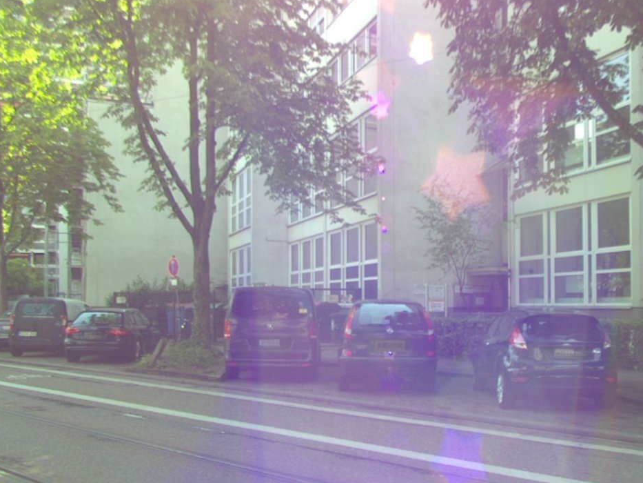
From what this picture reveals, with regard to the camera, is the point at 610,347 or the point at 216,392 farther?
the point at 216,392

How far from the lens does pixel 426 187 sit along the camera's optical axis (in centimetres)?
2323

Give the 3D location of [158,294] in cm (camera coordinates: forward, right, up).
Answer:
(3114, -716, -234)

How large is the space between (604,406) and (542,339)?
1414 millimetres

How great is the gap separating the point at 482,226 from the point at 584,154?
5485 mm

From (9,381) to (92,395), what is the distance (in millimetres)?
3594

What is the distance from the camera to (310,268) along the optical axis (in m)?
29.6

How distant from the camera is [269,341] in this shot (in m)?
13.2

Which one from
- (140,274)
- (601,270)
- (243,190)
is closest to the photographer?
(601,270)

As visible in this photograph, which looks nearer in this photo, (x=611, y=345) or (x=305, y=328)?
(x=611, y=345)

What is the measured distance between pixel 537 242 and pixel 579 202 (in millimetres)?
3195

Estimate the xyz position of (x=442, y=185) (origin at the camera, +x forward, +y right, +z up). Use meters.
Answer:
(20.39, 3.64, 1.59)

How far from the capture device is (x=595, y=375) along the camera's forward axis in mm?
9051

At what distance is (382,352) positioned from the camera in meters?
11.2

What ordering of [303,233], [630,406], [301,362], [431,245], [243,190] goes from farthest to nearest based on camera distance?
[243,190]
[303,233]
[431,245]
[301,362]
[630,406]

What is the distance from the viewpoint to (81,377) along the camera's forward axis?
49.9 ft

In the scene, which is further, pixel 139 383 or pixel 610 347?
pixel 139 383

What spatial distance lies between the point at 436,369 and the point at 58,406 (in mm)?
5896

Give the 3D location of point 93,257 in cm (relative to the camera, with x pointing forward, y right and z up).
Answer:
(3691, -1174, -88)

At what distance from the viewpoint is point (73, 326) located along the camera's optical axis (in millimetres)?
17787

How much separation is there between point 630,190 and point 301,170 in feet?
27.9

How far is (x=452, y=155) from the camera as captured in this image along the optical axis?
23.6 m

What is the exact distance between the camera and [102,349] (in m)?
17.8
